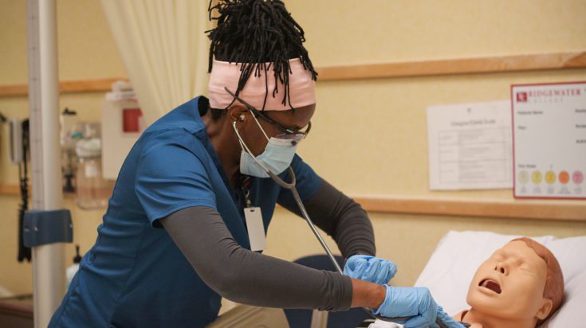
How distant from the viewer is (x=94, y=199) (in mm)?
2914

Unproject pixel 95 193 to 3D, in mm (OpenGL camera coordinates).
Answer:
(-1012, -149, -2902)

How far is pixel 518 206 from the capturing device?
6.78ft

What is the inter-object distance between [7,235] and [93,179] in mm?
845

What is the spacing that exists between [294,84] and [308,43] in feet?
4.07

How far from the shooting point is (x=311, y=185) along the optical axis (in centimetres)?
160

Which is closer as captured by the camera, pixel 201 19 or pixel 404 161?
pixel 201 19

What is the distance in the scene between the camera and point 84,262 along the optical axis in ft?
4.57

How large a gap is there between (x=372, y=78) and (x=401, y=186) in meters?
0.45

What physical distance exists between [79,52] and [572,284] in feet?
8.31

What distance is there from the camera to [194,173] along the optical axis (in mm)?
1112

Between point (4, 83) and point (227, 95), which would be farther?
point (4, 83)

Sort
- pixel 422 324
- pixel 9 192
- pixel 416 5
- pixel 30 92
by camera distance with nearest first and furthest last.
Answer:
1. pixel 422 324
2. pixel 30 92
3. pixel 416 5
4. pixel 9 192

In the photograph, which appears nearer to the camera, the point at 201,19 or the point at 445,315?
the point at 445,315

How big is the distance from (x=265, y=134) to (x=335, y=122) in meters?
1.15

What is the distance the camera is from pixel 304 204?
1.64 m

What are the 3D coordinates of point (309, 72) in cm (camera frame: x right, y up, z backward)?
(4, 21, -130)

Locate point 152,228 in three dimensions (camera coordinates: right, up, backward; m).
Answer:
(-0.31, -0.14, -1.23)

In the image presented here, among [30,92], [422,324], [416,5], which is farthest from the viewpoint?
[416,5]

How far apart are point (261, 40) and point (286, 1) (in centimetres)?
132

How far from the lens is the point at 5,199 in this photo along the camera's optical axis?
3213mm

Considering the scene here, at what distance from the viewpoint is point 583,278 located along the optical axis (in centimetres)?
163

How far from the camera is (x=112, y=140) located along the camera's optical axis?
2.79 metres
